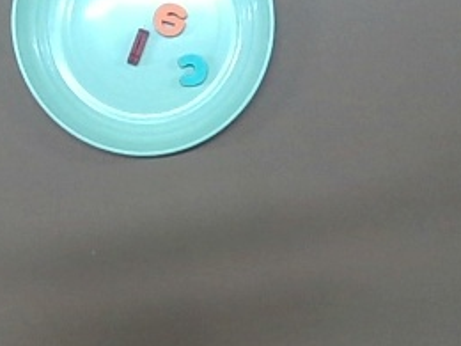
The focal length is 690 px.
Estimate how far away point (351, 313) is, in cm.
57.1
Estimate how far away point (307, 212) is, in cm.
56.0
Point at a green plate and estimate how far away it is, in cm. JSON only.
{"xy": [61, 77], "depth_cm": 53.3}
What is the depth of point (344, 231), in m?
0.562
